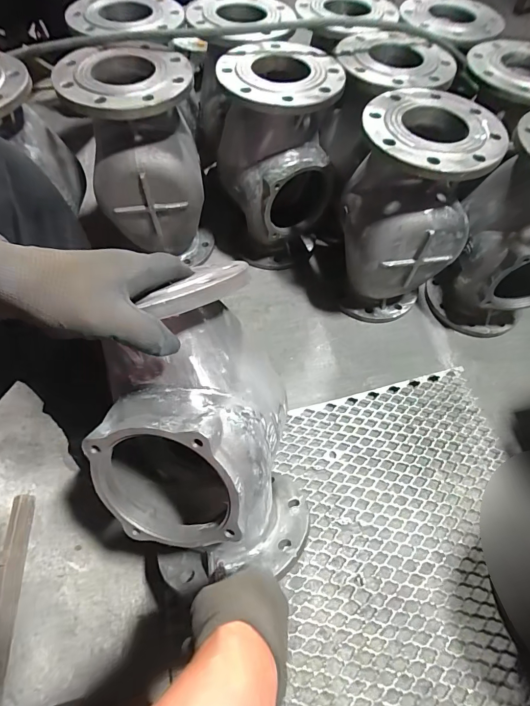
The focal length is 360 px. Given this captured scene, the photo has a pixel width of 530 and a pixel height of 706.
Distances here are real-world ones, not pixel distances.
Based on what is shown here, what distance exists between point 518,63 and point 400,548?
88.3 cm

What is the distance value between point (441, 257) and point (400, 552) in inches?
19.70

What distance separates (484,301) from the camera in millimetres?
684

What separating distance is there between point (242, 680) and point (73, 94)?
727 mm

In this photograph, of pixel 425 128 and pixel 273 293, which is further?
pixel 273 293

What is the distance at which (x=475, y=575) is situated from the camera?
22.33 inches

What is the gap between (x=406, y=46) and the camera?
0.648 meters

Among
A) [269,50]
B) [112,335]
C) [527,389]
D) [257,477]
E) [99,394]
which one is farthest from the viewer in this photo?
[527,389]

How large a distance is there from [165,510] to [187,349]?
0.829 feet

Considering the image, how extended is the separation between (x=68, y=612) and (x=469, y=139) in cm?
90.2

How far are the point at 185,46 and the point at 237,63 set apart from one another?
39.7 centimetres

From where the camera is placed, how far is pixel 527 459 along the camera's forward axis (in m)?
0.610

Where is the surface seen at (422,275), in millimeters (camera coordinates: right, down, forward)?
(298, -145, 673)

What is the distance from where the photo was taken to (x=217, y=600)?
309 millimetres

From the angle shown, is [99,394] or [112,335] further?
[99,394]

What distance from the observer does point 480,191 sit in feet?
2.196

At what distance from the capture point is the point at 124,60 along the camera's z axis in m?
0.610

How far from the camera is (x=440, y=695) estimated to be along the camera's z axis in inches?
19.48

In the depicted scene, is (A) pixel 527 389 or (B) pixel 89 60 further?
(A) pixel 527 389

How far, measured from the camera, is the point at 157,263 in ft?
1.058

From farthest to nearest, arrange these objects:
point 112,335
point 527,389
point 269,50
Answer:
point 527,389 → point 269,50 → point 112,335

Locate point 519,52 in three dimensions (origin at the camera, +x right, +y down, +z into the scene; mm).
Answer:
(467, -548, 651)

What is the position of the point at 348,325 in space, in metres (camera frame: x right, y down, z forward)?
(0.186, -0.061, 0.797)
